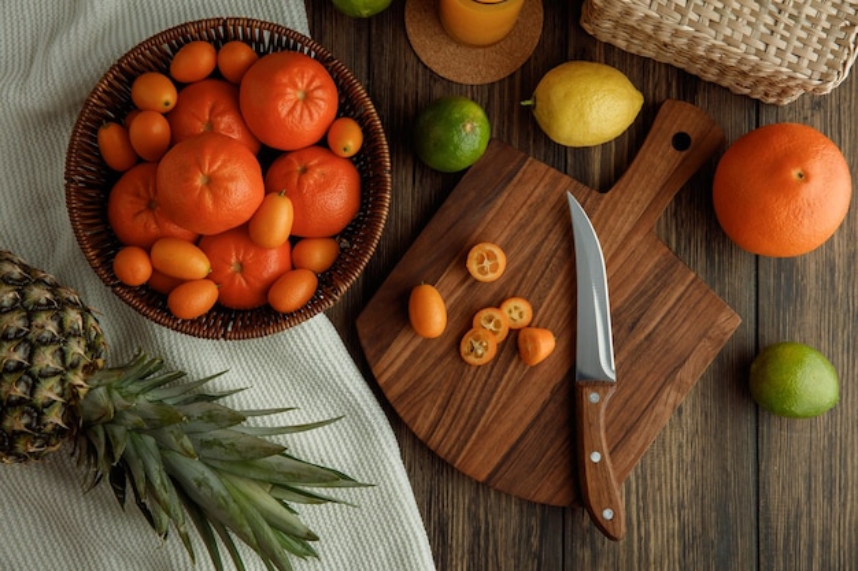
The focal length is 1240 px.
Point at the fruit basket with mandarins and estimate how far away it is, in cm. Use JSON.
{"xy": [228, 180], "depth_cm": 76.1}
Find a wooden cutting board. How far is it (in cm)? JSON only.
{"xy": [540, 270], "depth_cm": 90.2}
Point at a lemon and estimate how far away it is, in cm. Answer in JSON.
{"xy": [584, 103], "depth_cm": 86.7}
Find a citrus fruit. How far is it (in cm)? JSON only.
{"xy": [781, 189], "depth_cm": 84.2}
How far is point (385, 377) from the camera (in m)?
0.896
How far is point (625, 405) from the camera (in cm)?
90.1
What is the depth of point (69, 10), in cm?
87.7
